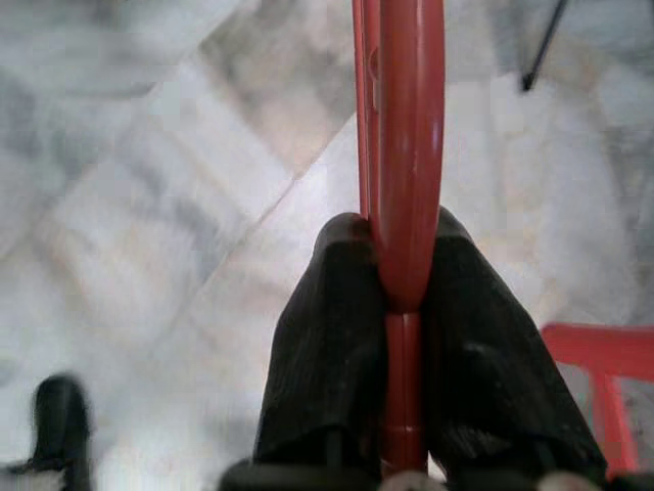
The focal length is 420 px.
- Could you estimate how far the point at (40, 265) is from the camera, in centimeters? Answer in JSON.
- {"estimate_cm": 64.9}
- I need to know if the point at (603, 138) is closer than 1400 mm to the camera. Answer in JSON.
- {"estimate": true}
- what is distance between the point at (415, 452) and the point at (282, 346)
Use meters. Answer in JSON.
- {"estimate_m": 0.028}
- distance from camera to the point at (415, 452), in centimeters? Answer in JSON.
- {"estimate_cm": 6.6}
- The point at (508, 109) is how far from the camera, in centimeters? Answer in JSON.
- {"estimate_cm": 84.0}
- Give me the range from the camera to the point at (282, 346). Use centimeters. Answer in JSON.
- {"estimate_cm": 6.0}
